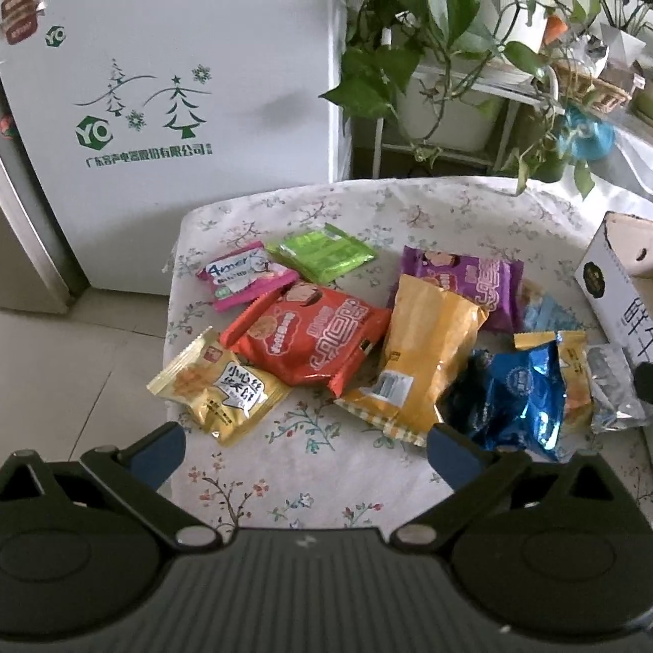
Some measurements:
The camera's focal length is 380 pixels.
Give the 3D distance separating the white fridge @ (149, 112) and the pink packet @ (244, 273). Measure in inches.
11.2 inches
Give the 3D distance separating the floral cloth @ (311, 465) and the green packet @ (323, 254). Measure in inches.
7.4 inches
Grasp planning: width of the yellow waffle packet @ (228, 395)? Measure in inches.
2.0 inches
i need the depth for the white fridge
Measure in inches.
15.0 inches
